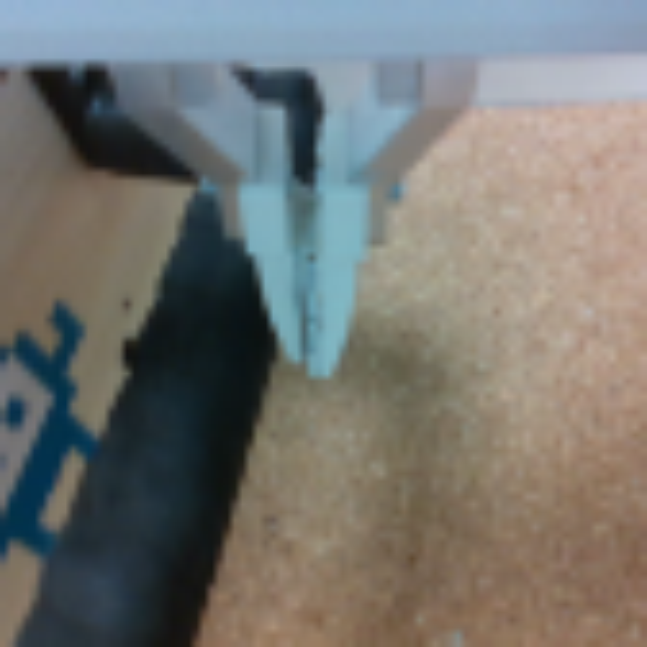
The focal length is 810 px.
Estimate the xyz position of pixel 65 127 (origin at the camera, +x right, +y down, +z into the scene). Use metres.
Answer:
(-0.078, -0.058, 0.238)

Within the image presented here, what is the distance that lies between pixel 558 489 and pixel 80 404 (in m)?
0.17

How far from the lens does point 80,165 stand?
0.25 metres

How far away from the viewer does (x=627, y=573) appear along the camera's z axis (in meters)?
0.28

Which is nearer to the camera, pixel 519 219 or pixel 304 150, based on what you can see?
pixel 304 150

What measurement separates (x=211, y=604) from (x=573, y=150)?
10.37 inches

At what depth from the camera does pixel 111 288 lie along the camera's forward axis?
0.27m

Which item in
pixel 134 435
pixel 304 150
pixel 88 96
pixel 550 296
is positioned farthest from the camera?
pixel 550 296

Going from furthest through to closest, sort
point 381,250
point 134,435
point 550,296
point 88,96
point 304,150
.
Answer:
point 381,250
point 550,296
point 88,96
point 304,150
point 134,435

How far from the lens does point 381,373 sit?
0.35m

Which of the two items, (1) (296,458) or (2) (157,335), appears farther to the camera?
(1) (296,458)

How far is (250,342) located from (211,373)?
1.3 centimetres

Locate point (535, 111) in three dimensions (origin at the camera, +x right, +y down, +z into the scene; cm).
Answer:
(10.3, -10.8, 41.3)

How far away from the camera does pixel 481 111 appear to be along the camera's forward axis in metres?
0.42

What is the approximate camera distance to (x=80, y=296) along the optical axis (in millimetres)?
253

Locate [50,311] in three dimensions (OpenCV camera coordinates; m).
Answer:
(-0.083, -0.004, 0.240)

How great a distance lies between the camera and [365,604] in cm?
29.5

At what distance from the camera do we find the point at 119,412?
17.2 centimetres

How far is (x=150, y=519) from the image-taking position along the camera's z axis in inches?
6.29

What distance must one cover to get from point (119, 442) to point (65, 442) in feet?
0.31

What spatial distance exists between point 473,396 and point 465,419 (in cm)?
1.1

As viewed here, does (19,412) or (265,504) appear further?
(265,504)

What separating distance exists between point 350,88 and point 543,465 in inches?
9.32
